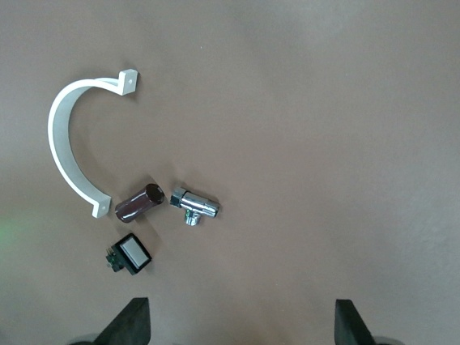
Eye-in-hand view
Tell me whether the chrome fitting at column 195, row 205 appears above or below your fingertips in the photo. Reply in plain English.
In the photo, the chrome fitting at column 195, row 205 is above the fingertips.
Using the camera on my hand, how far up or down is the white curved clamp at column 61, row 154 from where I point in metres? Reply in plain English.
Moving 0.097 m up aligns it.
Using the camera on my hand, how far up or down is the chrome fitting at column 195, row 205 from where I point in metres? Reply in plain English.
Moving 0.035 m up aligns it.
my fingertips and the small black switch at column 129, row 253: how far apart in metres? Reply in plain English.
The fingertips are 0.311 m from the small black switch at column 129, row 253.
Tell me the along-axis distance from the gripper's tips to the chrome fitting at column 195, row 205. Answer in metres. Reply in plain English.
Around 0.216 m to go.
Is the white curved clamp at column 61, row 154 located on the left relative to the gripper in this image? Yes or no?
yes
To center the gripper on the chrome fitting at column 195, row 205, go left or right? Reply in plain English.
The answer is left.
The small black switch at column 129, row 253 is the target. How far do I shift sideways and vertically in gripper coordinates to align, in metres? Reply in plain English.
The alignment correction needed for the small black switch at column 129, row 253 in the gripper's own frame is 0.169 m left and 0.037 m down.
